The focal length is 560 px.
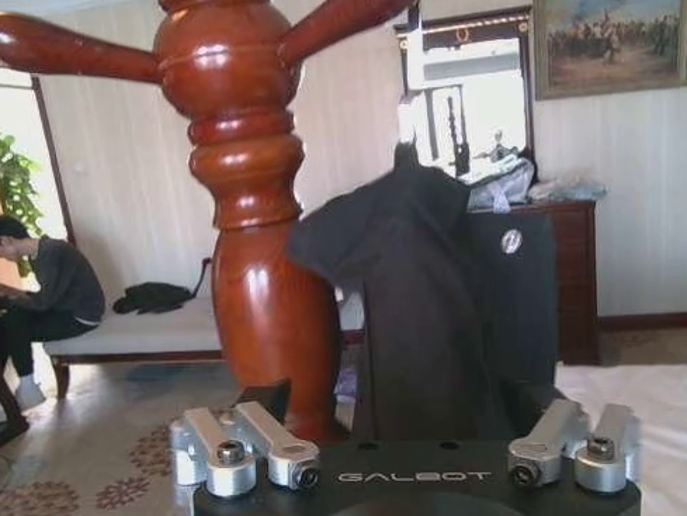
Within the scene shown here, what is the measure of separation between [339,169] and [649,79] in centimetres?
183.1

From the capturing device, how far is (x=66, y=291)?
3205mm

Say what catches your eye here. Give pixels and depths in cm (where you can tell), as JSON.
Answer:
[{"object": "jacket", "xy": [436, 300]}, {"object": "stand", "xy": [253, 201], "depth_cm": 34.3}]

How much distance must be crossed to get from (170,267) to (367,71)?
1.865 meters

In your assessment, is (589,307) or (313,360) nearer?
(313,360)

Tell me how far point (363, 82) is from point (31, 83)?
2.260m

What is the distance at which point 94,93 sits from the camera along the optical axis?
3.702m

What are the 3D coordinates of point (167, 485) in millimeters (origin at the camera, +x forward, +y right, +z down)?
(2294, -723, 941)

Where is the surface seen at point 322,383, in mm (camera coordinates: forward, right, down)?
(360, -13, 82)

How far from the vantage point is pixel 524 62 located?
120.38 inches

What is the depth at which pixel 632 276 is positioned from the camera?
10.626ft

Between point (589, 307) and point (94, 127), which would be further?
point (94, 127)

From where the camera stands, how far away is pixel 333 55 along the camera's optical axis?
329.7 cm

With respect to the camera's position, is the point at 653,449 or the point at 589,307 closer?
the point at 653,449

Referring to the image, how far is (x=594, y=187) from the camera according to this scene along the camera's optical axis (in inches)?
108.13

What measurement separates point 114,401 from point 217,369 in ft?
1.991

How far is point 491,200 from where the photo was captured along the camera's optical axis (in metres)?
2.825

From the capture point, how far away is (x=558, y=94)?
10.137 ft
